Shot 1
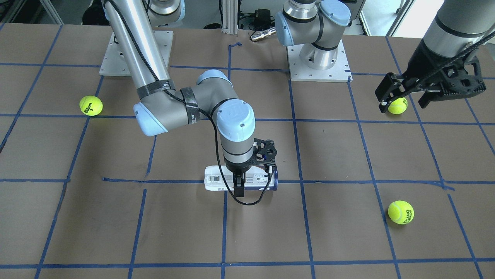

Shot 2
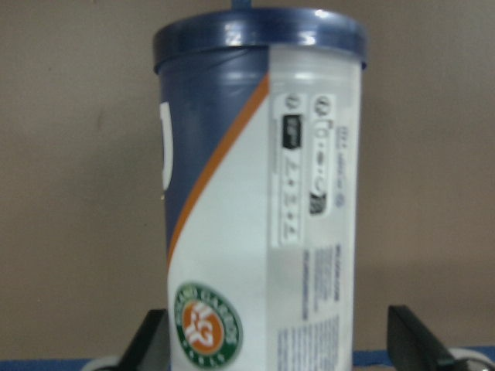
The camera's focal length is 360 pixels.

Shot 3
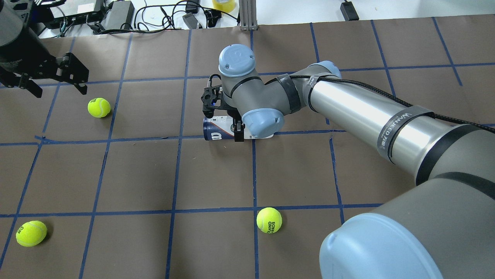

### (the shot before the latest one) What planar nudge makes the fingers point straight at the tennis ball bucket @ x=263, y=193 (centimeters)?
Aligning the claw with the tennis ball bucket @ x=263, y=193 in the gripper's frame takes 0.7cm left and 6.1cm up.

